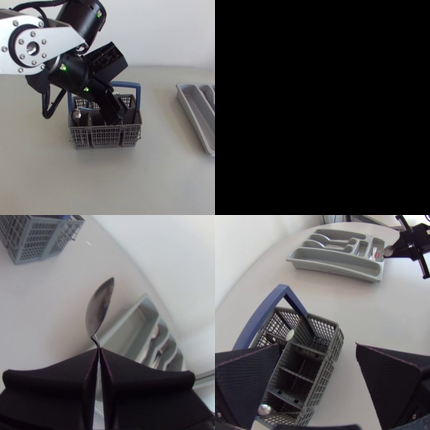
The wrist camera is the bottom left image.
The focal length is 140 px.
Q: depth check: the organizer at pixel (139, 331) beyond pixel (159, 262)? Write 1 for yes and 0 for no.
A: 0
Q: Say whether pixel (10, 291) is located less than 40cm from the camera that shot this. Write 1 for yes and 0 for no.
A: 1
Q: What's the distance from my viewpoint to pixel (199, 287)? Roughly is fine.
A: 55cm, roughly.
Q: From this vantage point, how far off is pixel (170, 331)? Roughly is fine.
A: About 43cm from the camera.
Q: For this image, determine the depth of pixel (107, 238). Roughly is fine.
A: About 59cm from the camera.
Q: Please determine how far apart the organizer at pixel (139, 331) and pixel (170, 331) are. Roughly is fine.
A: The distance is about 12cm.
